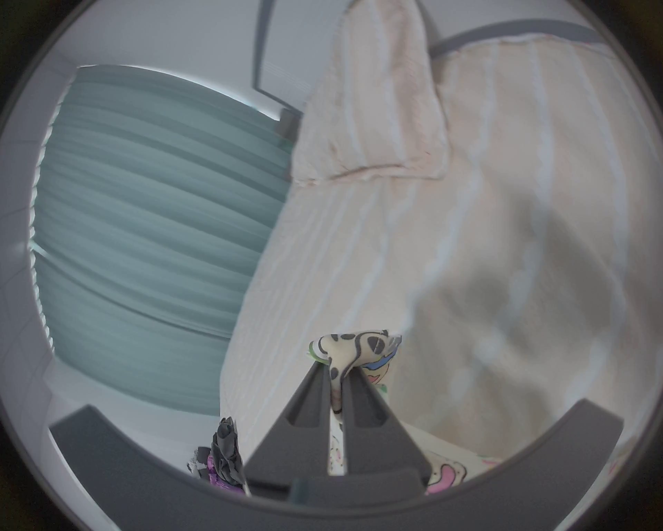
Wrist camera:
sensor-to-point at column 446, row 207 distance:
16 centimetres
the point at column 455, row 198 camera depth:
16 centimetres
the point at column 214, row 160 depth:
97 centimetres
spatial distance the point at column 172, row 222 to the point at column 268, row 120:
100 centimetres
